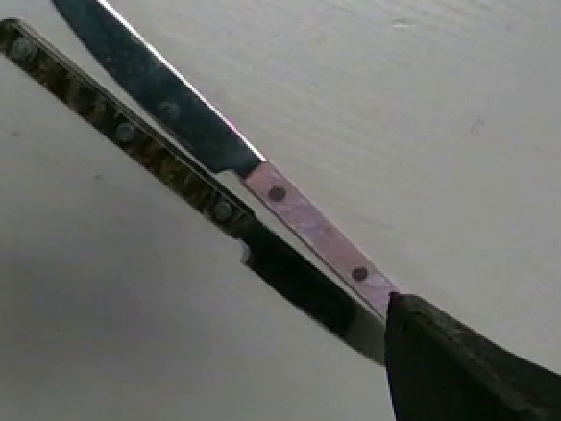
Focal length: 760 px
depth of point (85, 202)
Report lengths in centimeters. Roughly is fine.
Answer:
Approx. 28 centimeters
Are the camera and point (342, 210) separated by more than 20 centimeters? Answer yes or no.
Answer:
Yes
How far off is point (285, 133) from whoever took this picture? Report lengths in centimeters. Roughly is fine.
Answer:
Approx. 28 centimeters
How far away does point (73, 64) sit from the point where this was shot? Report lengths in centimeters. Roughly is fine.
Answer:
Approx. 27 centimeters
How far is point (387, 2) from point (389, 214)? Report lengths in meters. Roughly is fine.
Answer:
Approx. 0.08 meters
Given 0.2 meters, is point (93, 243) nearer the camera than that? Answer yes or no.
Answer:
No
